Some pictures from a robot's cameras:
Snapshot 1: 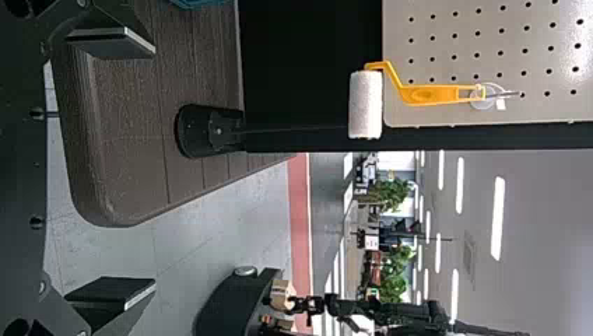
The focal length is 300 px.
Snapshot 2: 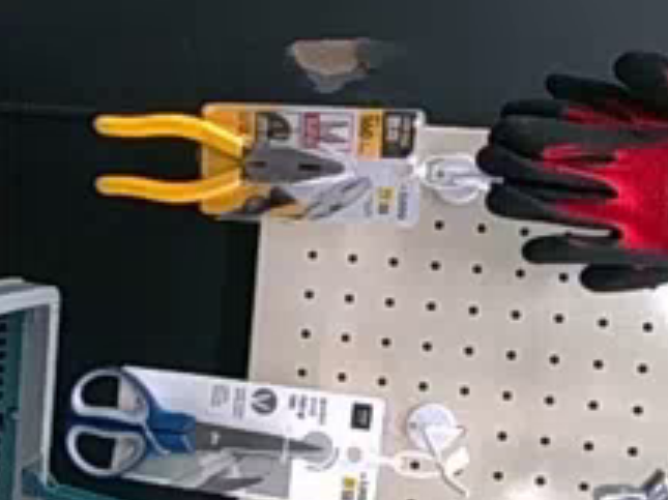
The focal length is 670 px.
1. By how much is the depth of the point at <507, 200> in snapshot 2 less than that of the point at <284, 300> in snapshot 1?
146 cm
